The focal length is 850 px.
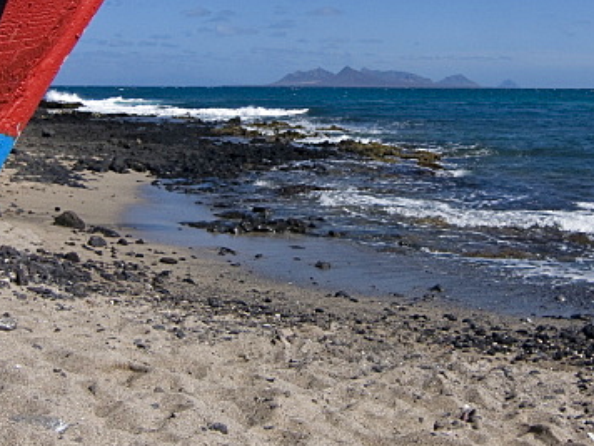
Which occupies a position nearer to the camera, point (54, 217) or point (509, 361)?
point (509, 361)

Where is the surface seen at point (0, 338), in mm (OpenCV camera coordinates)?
(-1968, 744, 6001)

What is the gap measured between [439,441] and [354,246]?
23.5ft

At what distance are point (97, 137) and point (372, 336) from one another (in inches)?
958

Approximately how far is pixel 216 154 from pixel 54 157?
4912mm

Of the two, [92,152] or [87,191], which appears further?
[92,152]

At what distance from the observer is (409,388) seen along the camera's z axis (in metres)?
5.89

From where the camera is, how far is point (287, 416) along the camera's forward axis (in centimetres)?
516

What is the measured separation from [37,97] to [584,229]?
11485 mm

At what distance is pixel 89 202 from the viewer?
15.6 meters

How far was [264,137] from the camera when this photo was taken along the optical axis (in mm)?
32098

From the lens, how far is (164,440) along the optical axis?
4595 millimetres

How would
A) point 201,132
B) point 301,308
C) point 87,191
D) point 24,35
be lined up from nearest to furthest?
1. point 24,35
2. point 301,308
3. point 87,191
4. point 201,132

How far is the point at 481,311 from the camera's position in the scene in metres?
8.54

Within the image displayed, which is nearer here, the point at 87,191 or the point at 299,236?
the point at 299,236

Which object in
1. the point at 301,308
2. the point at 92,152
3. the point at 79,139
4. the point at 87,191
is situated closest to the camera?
the point at 301,308

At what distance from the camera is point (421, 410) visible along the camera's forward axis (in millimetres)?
5490

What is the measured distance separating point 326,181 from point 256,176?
6.08 ft

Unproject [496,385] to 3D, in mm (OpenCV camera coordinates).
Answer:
(1416, 1122, 6084)

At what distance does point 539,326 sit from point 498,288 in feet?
5.30

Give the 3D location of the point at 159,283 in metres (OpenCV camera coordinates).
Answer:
(-1.40, 0.59, 9.08)

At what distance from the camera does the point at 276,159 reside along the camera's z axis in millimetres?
24520

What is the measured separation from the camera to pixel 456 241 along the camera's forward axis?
12.3 metres
